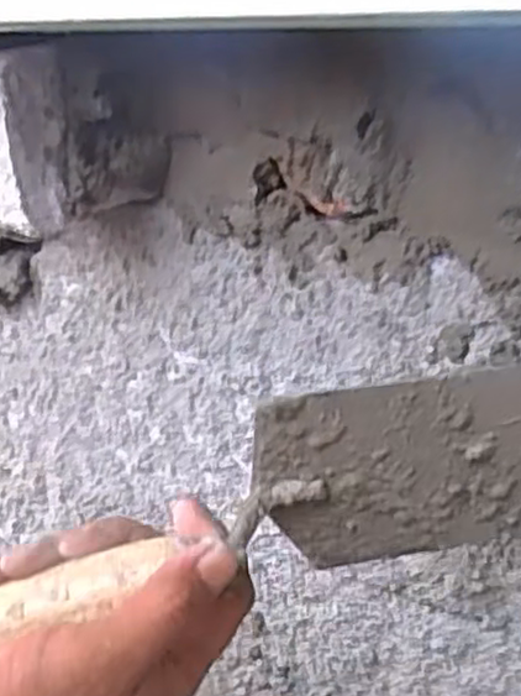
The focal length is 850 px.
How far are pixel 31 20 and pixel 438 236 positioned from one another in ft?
0.55

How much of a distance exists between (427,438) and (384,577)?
150 mm

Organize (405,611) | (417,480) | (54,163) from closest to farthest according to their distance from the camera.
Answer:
(417,480)
(54,163)
(405,611)

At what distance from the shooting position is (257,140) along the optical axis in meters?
0.37

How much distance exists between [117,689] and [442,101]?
0.775 feet

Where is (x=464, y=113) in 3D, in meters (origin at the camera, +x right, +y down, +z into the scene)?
(0.075, -0.086, 0.319)

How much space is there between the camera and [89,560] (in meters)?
0.32

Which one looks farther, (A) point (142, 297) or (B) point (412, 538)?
(A) point (142, 297)

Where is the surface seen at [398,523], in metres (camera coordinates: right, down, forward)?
(0.057, 0.072, 0.345)

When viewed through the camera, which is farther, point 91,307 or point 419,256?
point 91,307

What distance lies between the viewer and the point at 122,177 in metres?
0.41

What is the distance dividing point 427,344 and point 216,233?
11.3cm

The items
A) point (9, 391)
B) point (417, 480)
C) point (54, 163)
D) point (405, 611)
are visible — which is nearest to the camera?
point (417, 480)

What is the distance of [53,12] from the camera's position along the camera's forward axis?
0.29 m

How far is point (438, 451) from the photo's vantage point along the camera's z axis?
32.2 cm

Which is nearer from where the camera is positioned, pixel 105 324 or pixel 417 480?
pixel 417 480

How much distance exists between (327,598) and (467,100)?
0.28 m

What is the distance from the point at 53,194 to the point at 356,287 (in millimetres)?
137

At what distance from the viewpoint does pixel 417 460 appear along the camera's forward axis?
326mm

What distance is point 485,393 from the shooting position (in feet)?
1.00

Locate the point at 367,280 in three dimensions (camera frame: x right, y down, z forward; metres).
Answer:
(0.047, -0.029, 0.373)

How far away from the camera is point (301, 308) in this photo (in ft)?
1.32

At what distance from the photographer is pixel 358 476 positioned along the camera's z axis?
1.098ft
